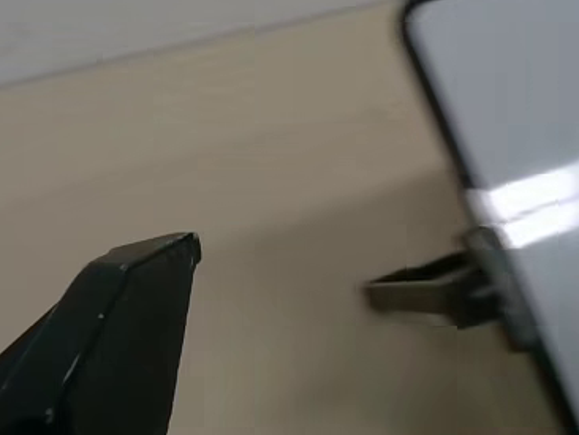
Which is farther from the spot the photo was taken from, pixel x=245, y=37 or the small black knob @ x=440, y=290? Pixel x=245, y=37.
depth from camera for pixel x=380, y=337 About 25 cm.
What's the z-distance of pixel x=340, y=304 from the camera? About 26 cm.
Of pixel x=165, y=57 and pixel x=464, y=168, which lies nearer to the camera? Pixel x=464, y=168.
